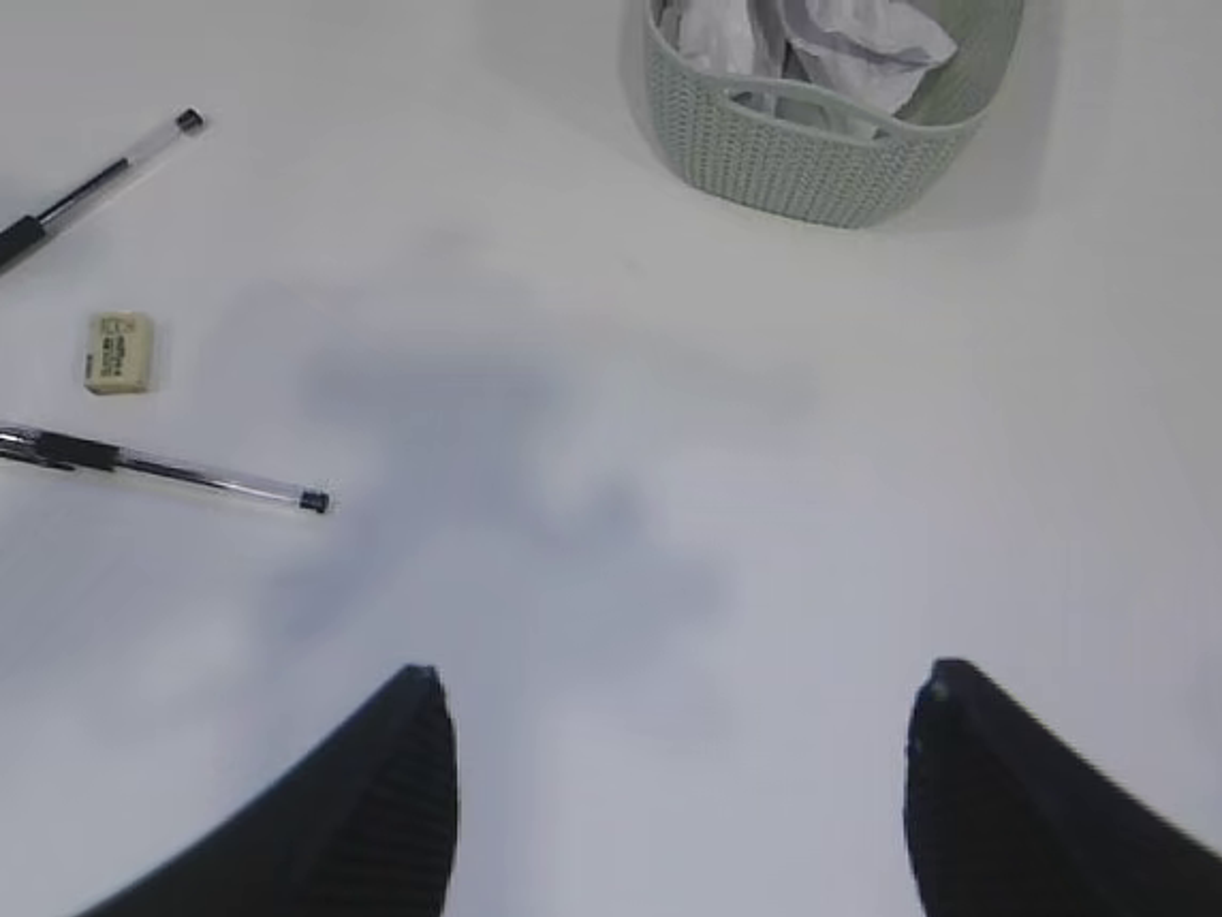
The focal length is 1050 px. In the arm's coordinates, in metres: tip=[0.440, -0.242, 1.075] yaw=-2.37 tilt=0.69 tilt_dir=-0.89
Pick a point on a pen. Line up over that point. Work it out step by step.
Pen: pixel (35, 447)
Where the gripper would land: (605, 738)
Gap right in the image ≈ -0.224 m
Gap up in the image ≈ 0.113 m
Image right, in the arm's axes = (cos(yaw), sin(yaw)) = (cos(-2.37), sin(-2.37)) = (-0.717, -0.697)
Image up, in the arm's axes = (-sin(yaw), cos(yaw)) = (0.697, -0.717)
Move = gap right × image right + gap up × image up = -0.224 × (-0.717, -0.697) + 0.113 × (0.697, -0.717) = (0.239, 0.075) m
Target = tip + move = (0.440, -0.242) + (0.239, 0.075) = (0.679, -0.167) m
Length of the move = √(0.239² + 0.075²) = 0.250 m
Lined up before the move (within 0.02 m)? 0.250 ≥ 0.02, so no
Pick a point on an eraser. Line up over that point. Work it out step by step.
Eraser: pixel (120, 336)
Where the gripper would land: (605, 738)
Gap right in the image ≈ -0.198 m
Gap up in the image ≈ 0.161 m
Image right, in the arm's axes = (cos(yaw), sin(yaw)) = (cos(-2.37), sin(-2.37)) = (-0.717, -0.697)
Image up, in the arm's axes = (-sin(yaw), cos(yaw)) = (0.697, -0.717)
Move = gap right × image right + gap up × image up = -0.198 × (-0.717, -0.697) + 0.161 × (0.697, -0.717) = (0.254, 0.023) m
Target = tip + move = (0.440, -0.242) + (0.254, 0.023) = (0.694, -0.219) m
Length of the move = √(0.254² + 0.023²) = 0.255 m
Lined up before the move (within 0.02 m)? 0.255 ≥ 0.02, so no
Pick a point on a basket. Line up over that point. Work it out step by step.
Basket: pixel (742, 154)
Where the gripper would land: (605, 738)
Gap right in the image ≈ 0.054 m
Gap up in the image ≈ 0.240 m
Image right, in the arm's axes = (cos(yaw), sin(yaw)) = (cos(-2.37), sin(-2.37)) = (-0.717, -0.697)
Image up, in the arm's axes = (-sin(yaw), cos(yaw)) = (0.697, -0.717)
Move = gap right × image right + gap up × image up = 0.054 × (-0.717, -0.697) + 0.240 × (0.697, -0.717) = (0.129, -0.210) m
Target = tip + move = (0.440, -0.242) + (0.129, -0.210) = (0.569, -0.452) m
Length of the move = √(0.129² + (-0.210)²) = 0.246 m
Lined up before the move (within 0.02 m)? 0.246 ≥ 0.02, so no
